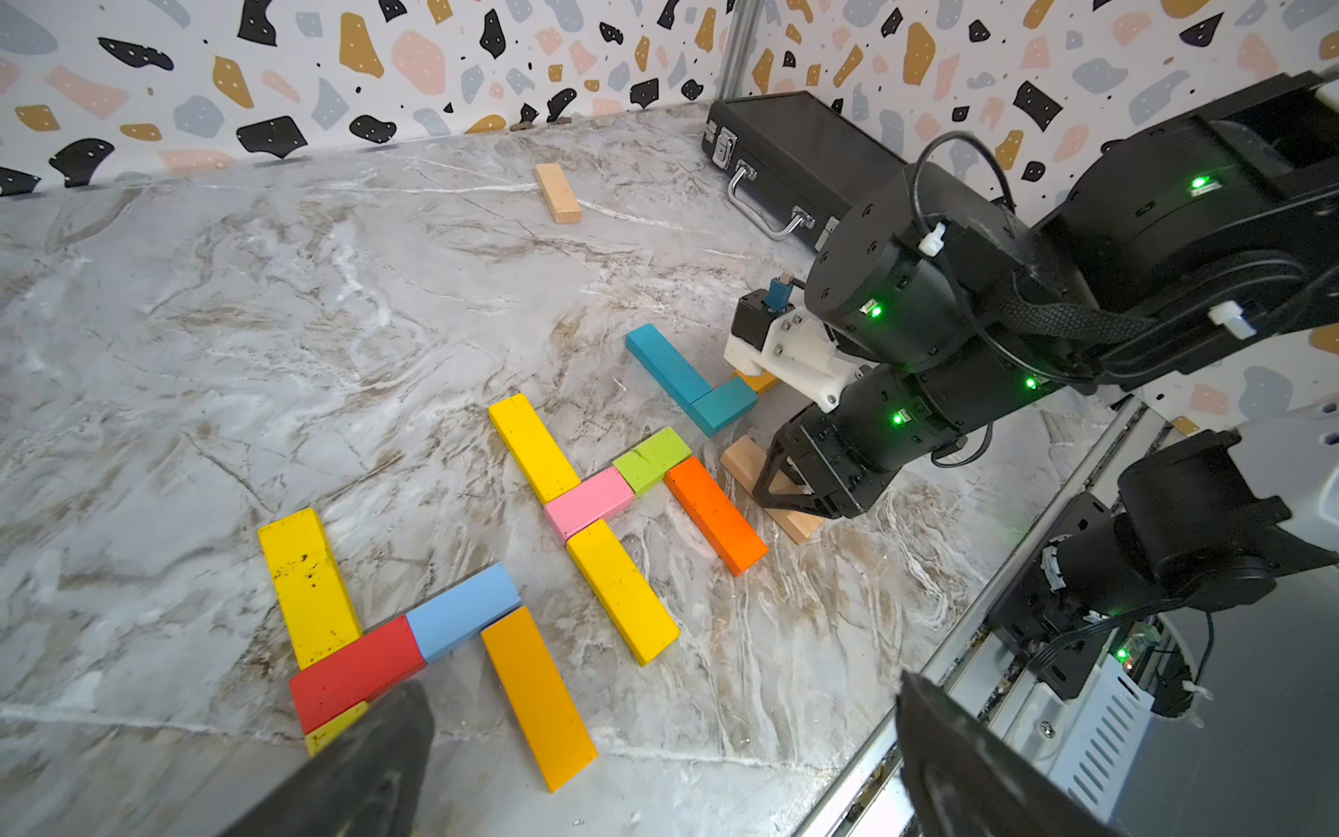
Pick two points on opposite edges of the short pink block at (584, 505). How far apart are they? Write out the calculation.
Actual span: about 5.9 cm
Endpoints: (552, 523), (626, 483)
Span in pixels = sqrt((626 - 552)^2 + (523 - 483)^2) = 84 px
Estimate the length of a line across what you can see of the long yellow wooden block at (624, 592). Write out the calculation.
Actual span: about 8.8 cm
Endpoints: (583, 531), (662, 650)
Span in pixels = sqrt((662 - 583)^2 + (650 - 531)^2) = 143 px
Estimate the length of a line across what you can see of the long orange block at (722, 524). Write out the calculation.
Actual span: about 8.8 cm
Endpoints: (676, 466), (753, 563)
Span in pixels = sqrt((753 - 676)^2 + (563 - 466)^2) = 124 px
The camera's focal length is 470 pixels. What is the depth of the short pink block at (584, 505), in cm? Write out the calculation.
Depth = focal length * actual span / span in pixels = 470 * 5.9 / 84 = 33.0 cm
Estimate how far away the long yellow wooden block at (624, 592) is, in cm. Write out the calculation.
Depth = focal length * actual span / span in pixels = 470 * 8.8 / 143 = 28.9 cm
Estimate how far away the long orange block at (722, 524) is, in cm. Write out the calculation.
Depth = focal length * actual span / span in pixels = 470 * 8.8 / 124 = 33.4 cm
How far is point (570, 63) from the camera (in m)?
0.635
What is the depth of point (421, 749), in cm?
9.1
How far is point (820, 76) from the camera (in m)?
0.699
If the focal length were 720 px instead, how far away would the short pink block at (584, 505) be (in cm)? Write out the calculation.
Depth = focal length * actual span / span in pixels = 720 * 5.9 / 84 = 50.6 cm
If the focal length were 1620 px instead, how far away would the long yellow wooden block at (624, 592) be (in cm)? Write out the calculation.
Depth = focal length * actual span / span in pixels = 1620 * 8.8 / 143 = 99.7 cm
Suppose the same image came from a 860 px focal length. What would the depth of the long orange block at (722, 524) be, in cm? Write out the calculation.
Depth = focal length * actual span / span in pixels = 860 * 8.8 / 124 = 61.0 cm
